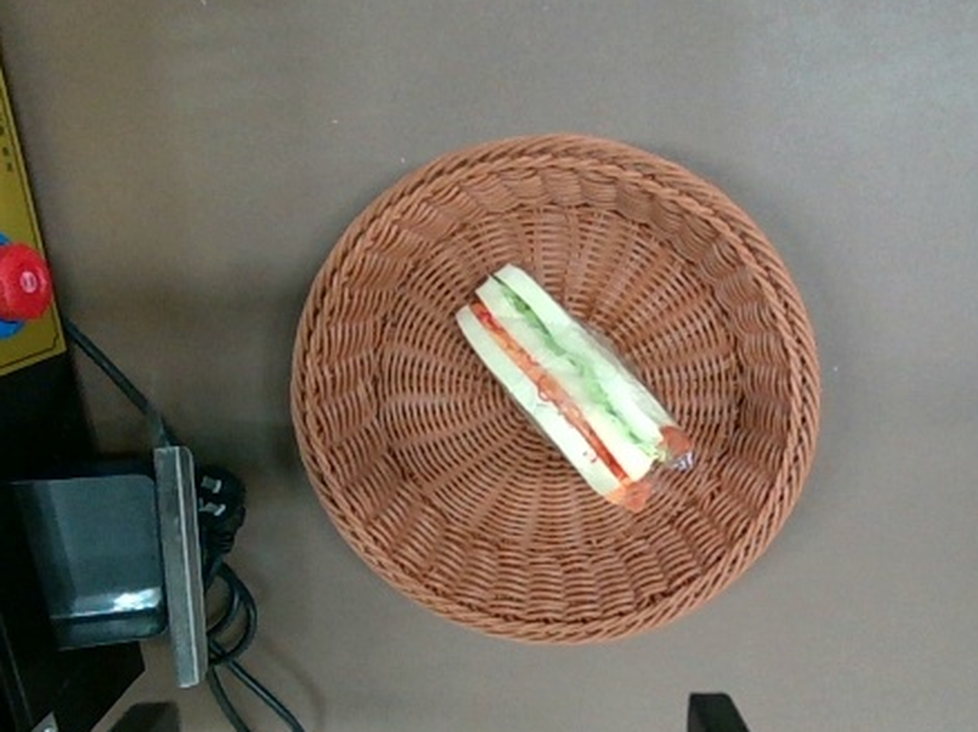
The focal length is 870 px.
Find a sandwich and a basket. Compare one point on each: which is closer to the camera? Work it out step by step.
Sandwich: pixel (570, 384), depth: about 43.8 cm
Basket: pixel (398, 472), depth: about 53.9 cm
Compare the depths: 43.8 < 53.9
Closer: sandwich
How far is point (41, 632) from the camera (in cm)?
49.0
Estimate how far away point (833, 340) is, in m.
0.513
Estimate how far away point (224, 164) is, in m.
0.504
